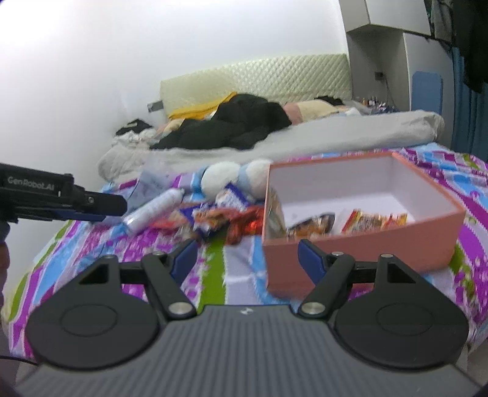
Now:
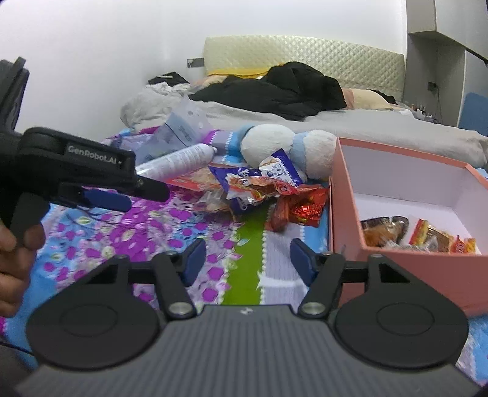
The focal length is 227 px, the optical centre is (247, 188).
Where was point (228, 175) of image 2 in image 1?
[193, 211]
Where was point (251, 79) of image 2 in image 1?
[203, 121]
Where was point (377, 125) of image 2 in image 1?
[317, 135]
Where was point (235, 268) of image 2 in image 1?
[206, 275]
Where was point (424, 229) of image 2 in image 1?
[356, 217]
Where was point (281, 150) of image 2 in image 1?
[230, 183]
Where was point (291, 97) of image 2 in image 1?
[240, 129]
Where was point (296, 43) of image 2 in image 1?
[243, 69]
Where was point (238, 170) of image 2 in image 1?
[200, 206]
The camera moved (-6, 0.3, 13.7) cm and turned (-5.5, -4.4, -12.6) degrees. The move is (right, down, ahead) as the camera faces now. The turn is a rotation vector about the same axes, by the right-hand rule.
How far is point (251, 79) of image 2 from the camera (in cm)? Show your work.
In image 1: (203, 121)
Lens distortion: too large to triangulate
Depth ≈ 82.2 cm
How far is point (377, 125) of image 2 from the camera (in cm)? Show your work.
In image 1: (317, 135)
Lens distortion: too large to triangulate
Depth ≈ 68.5 cm
